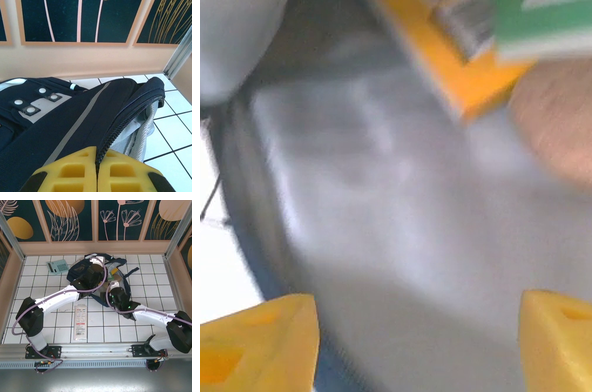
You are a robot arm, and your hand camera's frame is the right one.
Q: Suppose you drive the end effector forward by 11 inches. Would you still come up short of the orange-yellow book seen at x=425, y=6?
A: no
